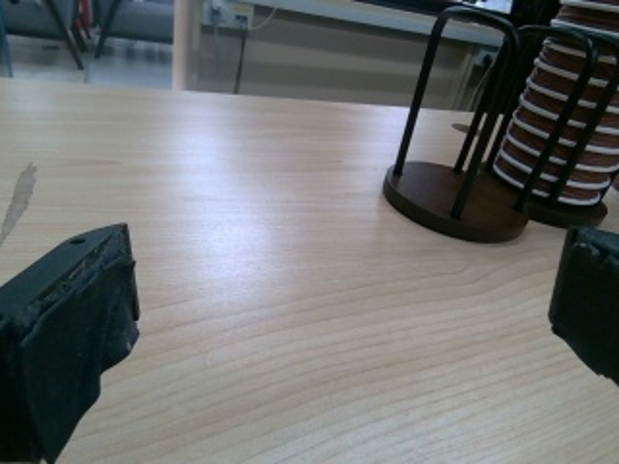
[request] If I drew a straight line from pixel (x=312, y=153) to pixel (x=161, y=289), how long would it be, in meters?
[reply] approx. 0.216 meters
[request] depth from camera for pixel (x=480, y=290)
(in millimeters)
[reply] approx. 234 millimeters
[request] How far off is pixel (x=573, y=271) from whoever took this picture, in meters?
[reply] approx. 0.086 meters
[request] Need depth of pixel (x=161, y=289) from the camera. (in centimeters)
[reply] approx. 18.6 centimeters
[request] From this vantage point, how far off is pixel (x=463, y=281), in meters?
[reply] approx. 0.238 meters
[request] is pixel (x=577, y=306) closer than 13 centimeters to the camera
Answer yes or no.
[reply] yes
